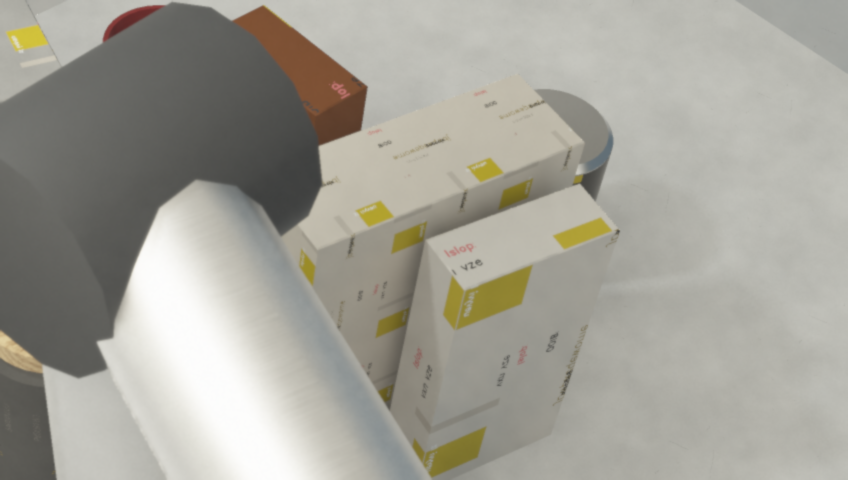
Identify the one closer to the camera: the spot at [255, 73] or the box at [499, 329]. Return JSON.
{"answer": "spot at [255, 73]"}

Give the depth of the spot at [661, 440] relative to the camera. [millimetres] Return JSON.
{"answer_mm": 941}

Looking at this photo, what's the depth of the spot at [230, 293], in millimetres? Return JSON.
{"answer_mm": 475}

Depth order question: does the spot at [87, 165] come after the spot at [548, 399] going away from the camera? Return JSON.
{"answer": false}

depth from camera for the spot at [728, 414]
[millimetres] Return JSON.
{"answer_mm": 961}

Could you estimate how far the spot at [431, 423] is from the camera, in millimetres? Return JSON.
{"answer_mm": 840}

